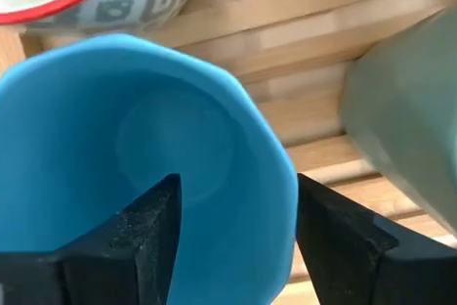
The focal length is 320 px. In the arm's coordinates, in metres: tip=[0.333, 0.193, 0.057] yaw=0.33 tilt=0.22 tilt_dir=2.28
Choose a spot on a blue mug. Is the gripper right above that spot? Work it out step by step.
Blue mug: at (118, 149)
Where the gripper would land: (239, 154)
Error right in the image ≈ -0.060 m
Error up in the image ≈ 0.001 m
Image right, in the arm's axes = (cos(yaw), sin(yaw)) = (cos(0.33), sin(0.33)) = (0.946, 0.324)
Image up, in the arm's axes = (-sin(yaw), cos(yaw)) = (-0.324, 0.946)
Move = error right × image right + error up × image up = -0.060 × (0.946, 0.324) + 0.001 × (-0.324, 0.946) = (-0.057, -0.018) m
Goal = tip + move = (0.333, 0.193) + (-0.057, -0.018) = (0.276, 0.175) m
Length of the move = √((-0.057)² + (-0.018)²) = 0.060 m
Lined up (within 0.02 m)? 0.060 ≥ 0.02, so no
